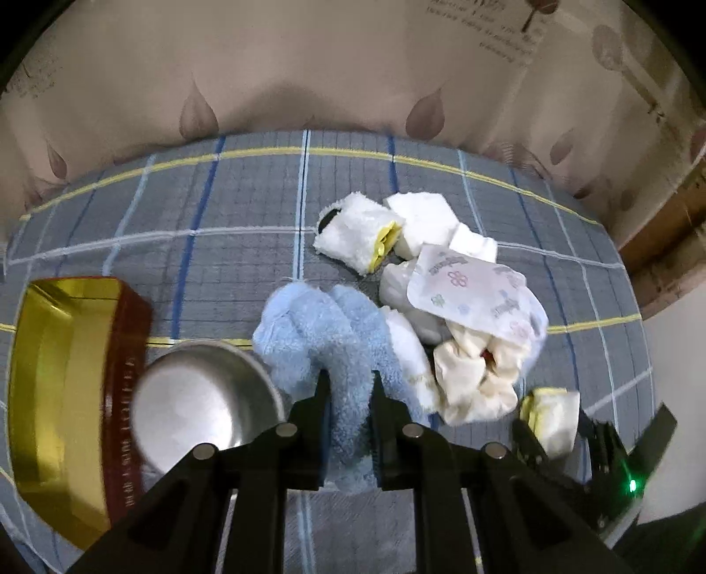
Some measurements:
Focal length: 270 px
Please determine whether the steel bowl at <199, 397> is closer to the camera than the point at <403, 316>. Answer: yes
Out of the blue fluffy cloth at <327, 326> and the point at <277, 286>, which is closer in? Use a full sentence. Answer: In the comparison between the blue fluffy cloth at <327, 326> and the point at <277, 286>, the closer to the camera is the blue fluffy cloth at <327, 326>.
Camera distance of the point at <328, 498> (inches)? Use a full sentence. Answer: The depth of the point at <328, 498> is 6.3in.
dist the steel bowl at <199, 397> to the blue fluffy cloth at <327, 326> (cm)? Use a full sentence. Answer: The distance from the steel bowl at <199, 397> to the blue fluffy cloth at <327, 326> is 9.3cm.
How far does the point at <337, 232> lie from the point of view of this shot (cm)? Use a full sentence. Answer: The point at <337, 232> appears at a camera distance of 21.6cm.
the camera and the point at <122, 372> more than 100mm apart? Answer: yes
